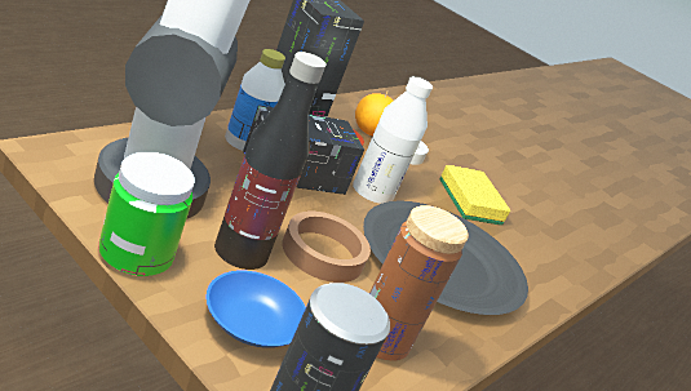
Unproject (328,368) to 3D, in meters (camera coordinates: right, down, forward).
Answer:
(-0.013, 0.131, 0.582)

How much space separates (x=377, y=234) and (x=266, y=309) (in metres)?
0.218

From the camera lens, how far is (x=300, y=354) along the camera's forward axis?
0.593 m

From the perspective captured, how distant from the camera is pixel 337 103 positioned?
1231mm

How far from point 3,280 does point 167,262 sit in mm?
1307

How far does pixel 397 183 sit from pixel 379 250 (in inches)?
5.65

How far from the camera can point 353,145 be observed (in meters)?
0.953

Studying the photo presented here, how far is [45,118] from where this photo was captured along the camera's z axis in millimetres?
2506

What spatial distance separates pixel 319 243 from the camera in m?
0.876

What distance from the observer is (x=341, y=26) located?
37.60 inches

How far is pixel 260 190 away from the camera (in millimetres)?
736

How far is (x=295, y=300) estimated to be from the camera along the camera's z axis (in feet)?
2.435

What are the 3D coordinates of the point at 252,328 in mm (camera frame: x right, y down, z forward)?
(-87, 125, 710)

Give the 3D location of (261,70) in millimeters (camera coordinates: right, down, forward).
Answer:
(-106, -159, 949)

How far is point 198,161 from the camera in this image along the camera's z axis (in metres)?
0.860

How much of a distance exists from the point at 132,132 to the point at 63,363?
3.607 ft

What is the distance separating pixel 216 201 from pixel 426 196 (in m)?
0.328
